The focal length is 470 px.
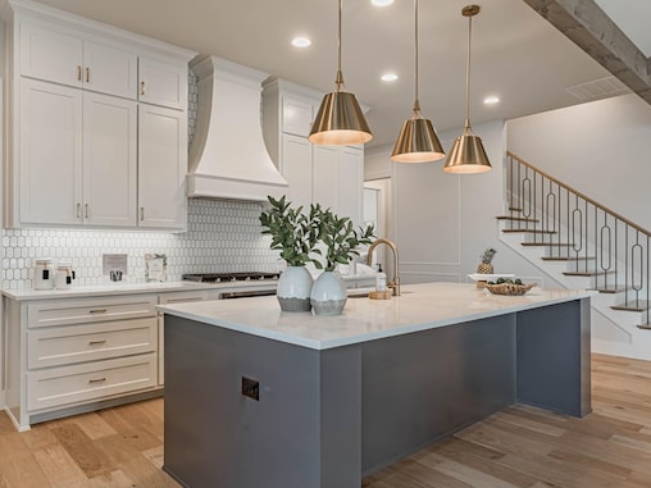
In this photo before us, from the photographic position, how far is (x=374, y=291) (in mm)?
2932

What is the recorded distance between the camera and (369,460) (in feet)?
8.00

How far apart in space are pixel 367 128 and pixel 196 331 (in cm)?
131

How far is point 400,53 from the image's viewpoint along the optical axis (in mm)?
4108

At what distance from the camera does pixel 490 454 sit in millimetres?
2707

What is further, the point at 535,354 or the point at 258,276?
the point at 258,276

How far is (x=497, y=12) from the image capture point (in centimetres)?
342

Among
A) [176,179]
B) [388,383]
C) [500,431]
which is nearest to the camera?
[388,383]

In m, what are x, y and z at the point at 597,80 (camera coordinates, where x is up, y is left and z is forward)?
(1.59, -2.64, 4.72)

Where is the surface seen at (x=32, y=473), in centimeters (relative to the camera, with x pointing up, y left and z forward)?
(-119, 152, 241)

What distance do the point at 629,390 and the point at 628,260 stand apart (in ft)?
9.17

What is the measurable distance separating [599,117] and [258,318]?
6330mm

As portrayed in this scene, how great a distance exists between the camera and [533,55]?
4.20 m

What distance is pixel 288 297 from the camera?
7.06ft

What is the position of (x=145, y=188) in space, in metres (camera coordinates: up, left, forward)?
(0.45, 1.48, 3.84)

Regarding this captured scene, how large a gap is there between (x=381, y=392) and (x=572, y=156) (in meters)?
5.68

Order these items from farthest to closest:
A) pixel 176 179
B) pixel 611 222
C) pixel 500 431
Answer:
pixel 611 222, pixel 176 179, pixel 500 431

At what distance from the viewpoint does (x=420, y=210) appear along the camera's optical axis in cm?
715

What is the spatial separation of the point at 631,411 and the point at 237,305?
9.80ft

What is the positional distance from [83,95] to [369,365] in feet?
9.46

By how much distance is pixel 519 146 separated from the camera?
24.0 ft

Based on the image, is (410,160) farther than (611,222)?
No

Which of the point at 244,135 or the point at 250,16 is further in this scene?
the point at 244,135
